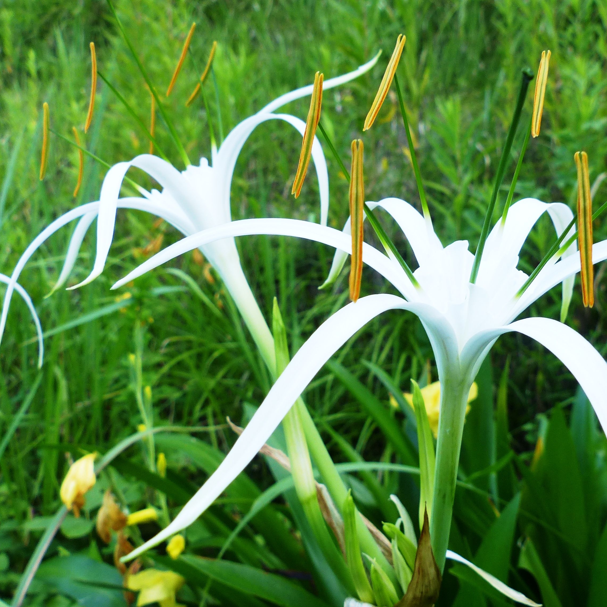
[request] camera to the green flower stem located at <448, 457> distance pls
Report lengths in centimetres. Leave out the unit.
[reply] 22.2
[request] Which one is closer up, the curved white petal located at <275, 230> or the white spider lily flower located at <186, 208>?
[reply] curved white petal
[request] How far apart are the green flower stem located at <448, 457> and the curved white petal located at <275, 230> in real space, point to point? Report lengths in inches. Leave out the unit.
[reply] 2.6
